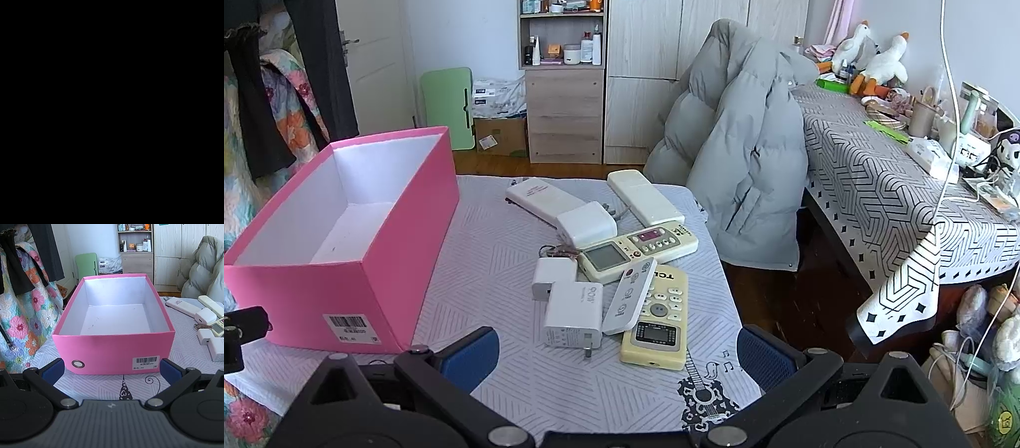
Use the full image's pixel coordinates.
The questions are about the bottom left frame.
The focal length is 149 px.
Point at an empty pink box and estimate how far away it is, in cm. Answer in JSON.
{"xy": [112, 353], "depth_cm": 24.7}
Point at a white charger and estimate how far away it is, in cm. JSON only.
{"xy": [219, 350], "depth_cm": 27.0}
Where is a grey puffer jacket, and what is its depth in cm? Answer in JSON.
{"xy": [214, 275], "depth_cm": 72.6}
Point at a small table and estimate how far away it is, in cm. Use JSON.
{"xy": [101, 387], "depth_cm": 26.9}
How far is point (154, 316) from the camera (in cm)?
34.7
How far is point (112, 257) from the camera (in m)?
2.194
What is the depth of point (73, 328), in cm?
34.7
